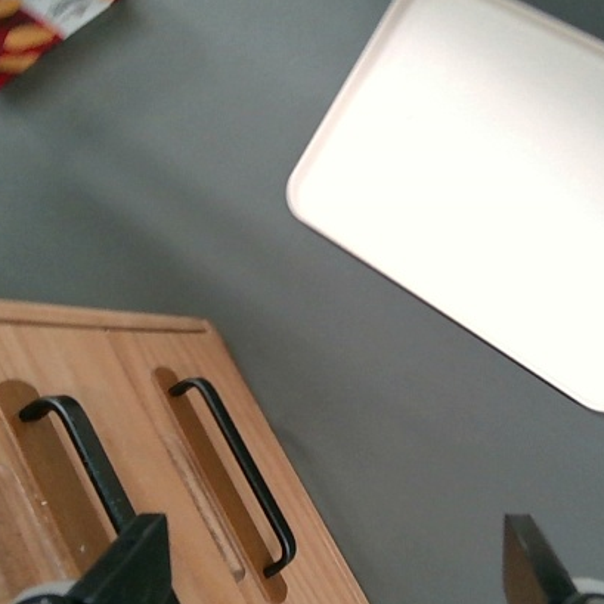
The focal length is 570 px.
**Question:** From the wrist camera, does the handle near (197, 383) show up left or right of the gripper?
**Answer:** left

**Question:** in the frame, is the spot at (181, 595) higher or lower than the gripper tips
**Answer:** lower

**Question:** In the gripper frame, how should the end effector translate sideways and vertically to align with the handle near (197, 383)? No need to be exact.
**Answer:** 13 centimetres left; 3 centimetres down

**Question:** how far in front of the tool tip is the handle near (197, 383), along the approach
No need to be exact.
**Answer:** about 30 centimetres

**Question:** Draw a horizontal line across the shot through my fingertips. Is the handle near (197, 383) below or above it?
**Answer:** above

